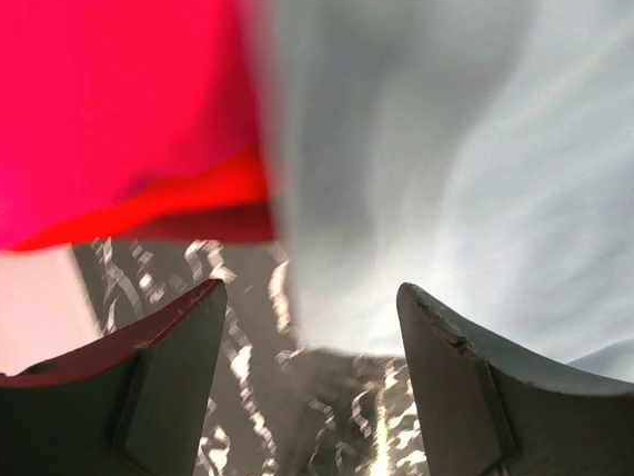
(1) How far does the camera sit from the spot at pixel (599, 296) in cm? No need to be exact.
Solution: 17
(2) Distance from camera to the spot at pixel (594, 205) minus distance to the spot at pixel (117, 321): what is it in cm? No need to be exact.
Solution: -15
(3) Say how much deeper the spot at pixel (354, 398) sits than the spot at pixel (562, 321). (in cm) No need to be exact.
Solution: 11
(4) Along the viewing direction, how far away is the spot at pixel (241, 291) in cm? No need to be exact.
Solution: 27
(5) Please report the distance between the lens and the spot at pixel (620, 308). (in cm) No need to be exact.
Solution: 17
